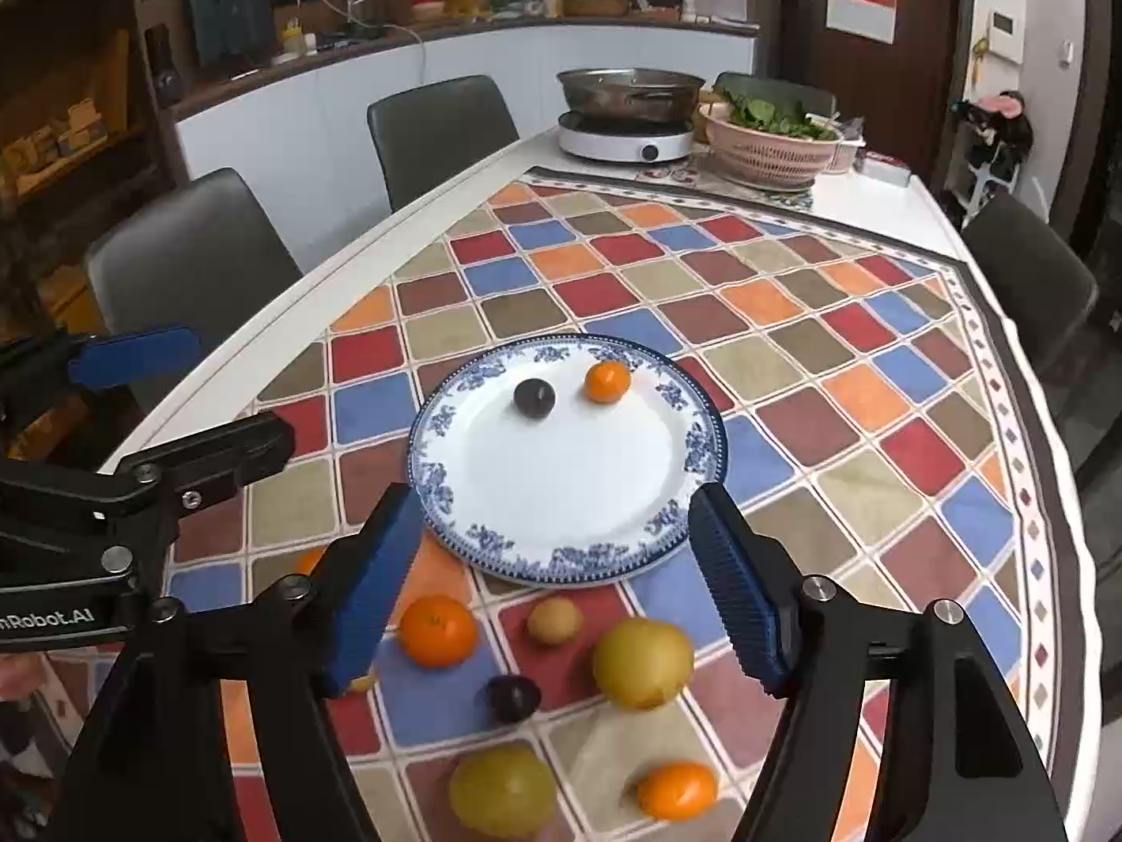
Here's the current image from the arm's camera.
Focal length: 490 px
Input: Which word should go in the gap of 'in real life, the blue-and-white plate at (x=572, y=497) is ___ than the green fruit at (x=642, y=661)', bigger or smaller?
Output: bigger
Input: Compared with the blue-and-white plate at (x=572, y=497), is the green fruit at (x=642, y=661) the object that calls for a wider grip from the robot hand?
Output: no
